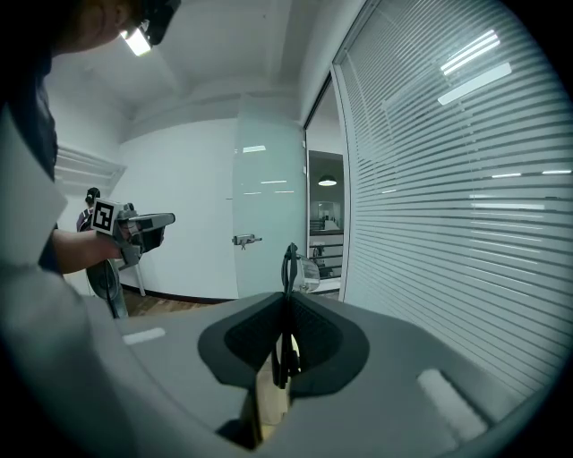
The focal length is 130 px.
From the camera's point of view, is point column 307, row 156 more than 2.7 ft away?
yes
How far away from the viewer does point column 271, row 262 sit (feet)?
around 4 ft
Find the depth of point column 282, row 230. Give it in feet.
around 4 ft
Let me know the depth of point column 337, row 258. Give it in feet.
around 7 ft
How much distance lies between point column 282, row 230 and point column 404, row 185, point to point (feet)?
around 4 ft
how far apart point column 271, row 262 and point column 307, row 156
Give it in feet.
around 4 ft
